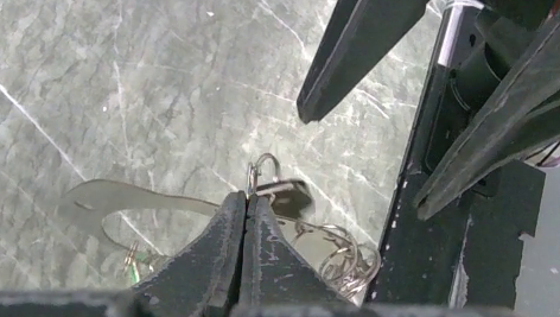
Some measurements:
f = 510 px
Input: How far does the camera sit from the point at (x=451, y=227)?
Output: roughly 43.5 centimeters
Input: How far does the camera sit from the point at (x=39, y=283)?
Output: roughly 36.2 centimeters
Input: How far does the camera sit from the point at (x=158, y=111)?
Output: roughly 42.8 centimeters
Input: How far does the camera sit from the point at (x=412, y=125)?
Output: roughly 47.1 centimeters
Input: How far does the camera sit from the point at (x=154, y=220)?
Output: roughly 39.4 centimeters
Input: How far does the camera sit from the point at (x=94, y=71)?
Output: roughly 43.0 centimeters
